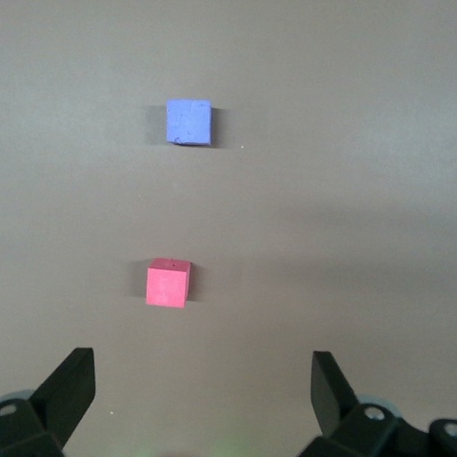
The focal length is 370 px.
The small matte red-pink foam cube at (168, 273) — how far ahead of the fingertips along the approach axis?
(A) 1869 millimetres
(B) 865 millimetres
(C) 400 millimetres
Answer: C
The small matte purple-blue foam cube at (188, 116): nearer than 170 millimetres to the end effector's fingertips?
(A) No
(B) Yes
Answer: A
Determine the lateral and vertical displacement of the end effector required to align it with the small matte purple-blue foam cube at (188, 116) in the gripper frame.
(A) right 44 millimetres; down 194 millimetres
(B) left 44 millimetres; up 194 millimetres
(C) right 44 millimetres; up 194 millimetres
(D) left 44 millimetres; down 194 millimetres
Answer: B
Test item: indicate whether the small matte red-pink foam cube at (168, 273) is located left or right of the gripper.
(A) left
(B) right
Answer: A
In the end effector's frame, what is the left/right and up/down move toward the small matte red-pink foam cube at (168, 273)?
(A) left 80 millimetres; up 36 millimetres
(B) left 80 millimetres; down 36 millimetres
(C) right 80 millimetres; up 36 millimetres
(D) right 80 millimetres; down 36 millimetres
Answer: B
